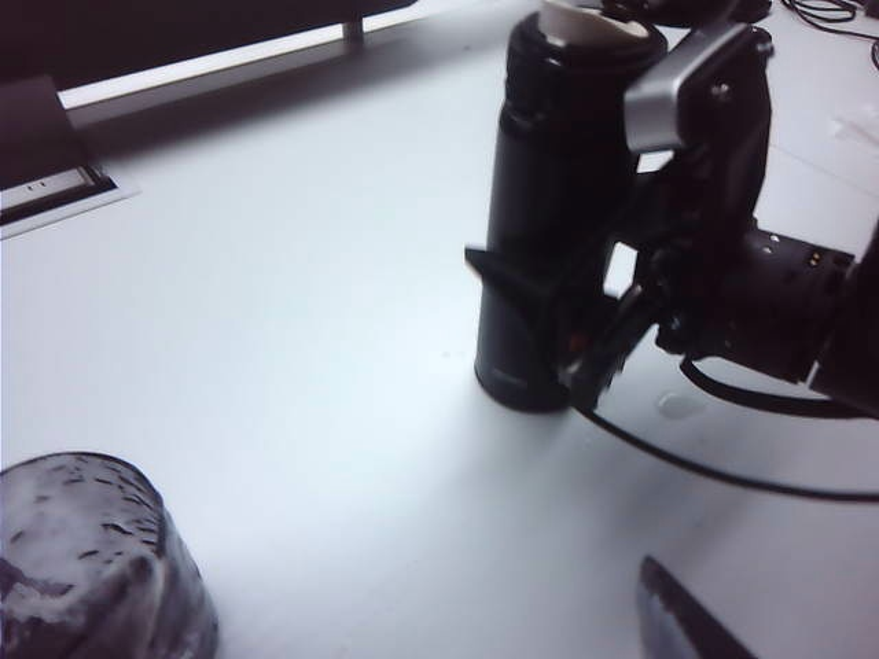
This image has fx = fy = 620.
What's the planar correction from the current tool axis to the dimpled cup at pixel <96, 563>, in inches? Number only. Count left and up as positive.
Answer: [+4.1, -3.3]
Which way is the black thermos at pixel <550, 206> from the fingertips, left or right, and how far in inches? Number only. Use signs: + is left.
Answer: -1.9
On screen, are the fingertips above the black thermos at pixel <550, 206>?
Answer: no
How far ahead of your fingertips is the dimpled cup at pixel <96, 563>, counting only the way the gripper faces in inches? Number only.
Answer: 2.9
